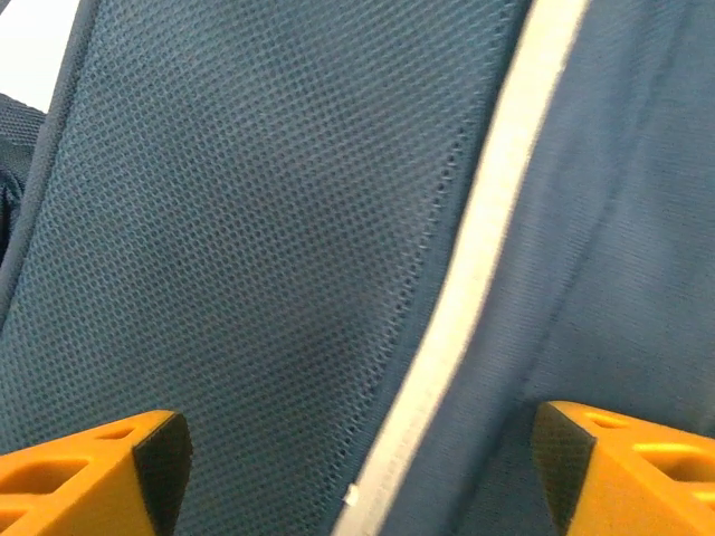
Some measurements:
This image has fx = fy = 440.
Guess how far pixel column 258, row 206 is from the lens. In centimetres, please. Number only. 10.3
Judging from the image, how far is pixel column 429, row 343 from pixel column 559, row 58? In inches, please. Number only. 2.5
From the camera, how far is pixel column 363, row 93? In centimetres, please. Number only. 9.6
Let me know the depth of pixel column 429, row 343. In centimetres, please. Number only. 9.5
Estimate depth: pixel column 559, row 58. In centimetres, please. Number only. 8.6
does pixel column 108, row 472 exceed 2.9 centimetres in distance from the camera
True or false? True
